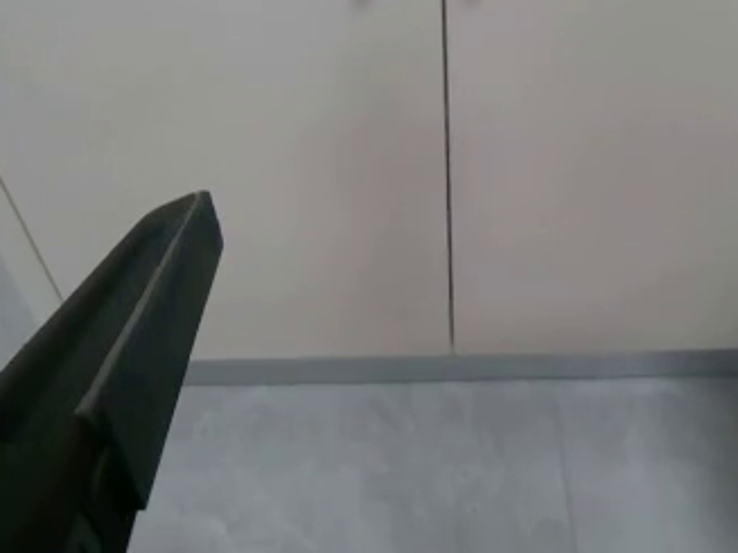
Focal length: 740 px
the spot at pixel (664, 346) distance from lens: 81.8 cm
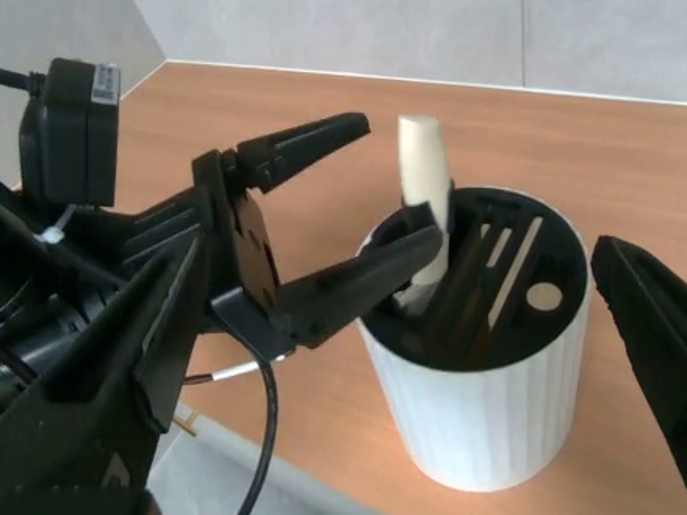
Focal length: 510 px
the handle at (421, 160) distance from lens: 28.7 cm
